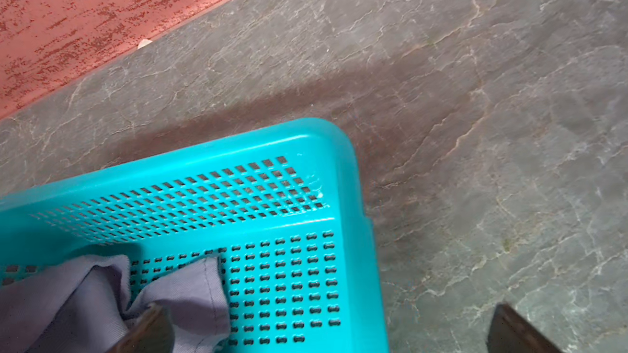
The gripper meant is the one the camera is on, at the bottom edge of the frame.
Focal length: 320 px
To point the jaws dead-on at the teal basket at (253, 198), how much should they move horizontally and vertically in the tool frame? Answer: The gripper should go 6.2 cm left and 6.6 cm down.
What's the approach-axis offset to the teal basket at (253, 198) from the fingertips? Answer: Roughly 15.6 cm.
